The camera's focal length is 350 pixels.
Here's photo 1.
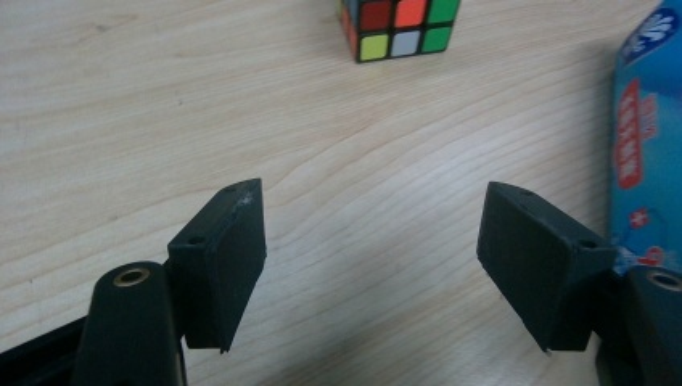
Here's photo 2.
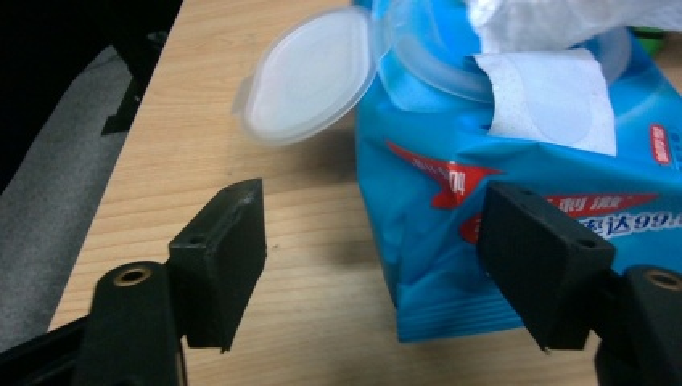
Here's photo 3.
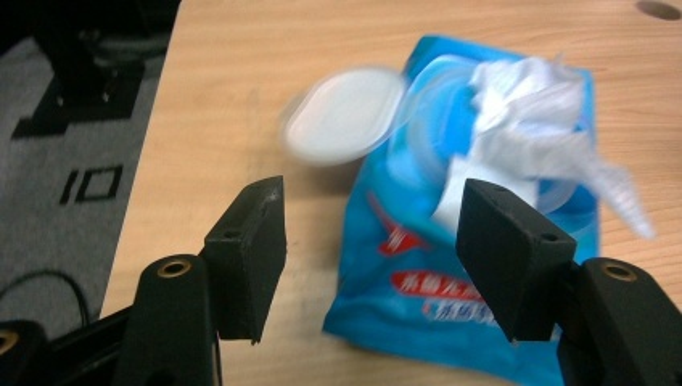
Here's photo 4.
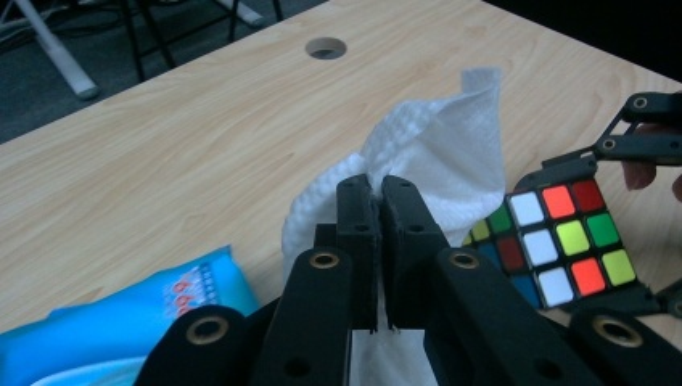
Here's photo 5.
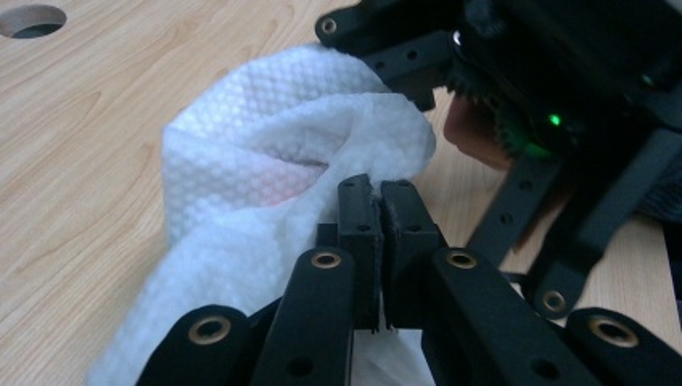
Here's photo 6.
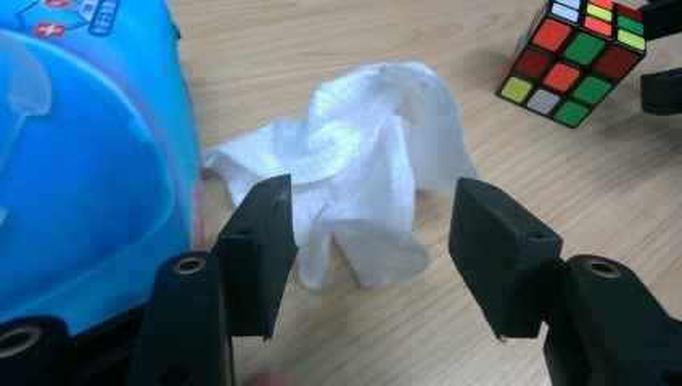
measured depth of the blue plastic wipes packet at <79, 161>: 3.2 inches
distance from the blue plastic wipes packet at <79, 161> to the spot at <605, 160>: 10.3 inches
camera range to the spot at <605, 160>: 8.4 inches
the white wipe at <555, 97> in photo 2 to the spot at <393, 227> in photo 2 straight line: 2.9 inches
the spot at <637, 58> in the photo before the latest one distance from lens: 3.0 inches
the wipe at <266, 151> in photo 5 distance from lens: 5.0 inches
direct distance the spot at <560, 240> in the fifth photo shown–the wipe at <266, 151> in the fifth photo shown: 3.8 inches
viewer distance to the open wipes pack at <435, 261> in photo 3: 6.1 inches
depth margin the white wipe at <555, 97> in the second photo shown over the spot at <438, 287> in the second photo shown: 0.8 inches
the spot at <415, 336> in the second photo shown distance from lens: 4.3 inches
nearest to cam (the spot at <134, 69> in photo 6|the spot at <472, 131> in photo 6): the spot at <134, 69> in photo 6
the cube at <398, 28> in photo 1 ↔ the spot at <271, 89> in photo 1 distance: 3.0 inches
